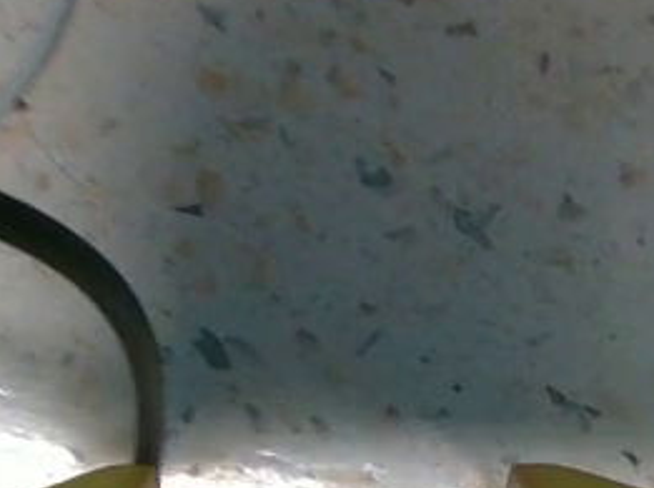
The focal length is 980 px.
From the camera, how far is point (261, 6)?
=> 3.9 in
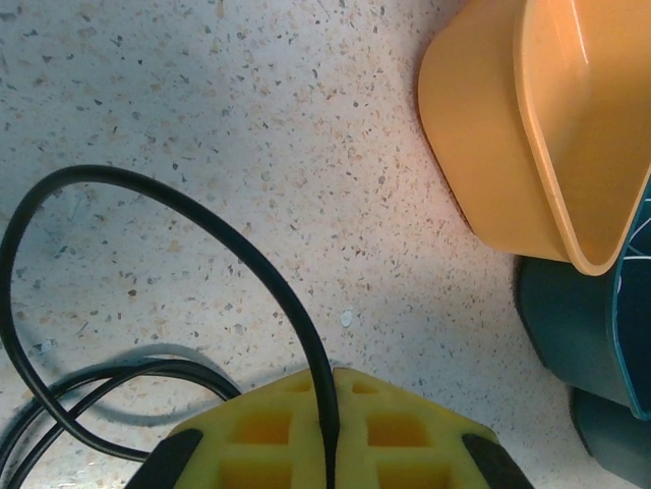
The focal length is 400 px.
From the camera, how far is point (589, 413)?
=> 13.8 in
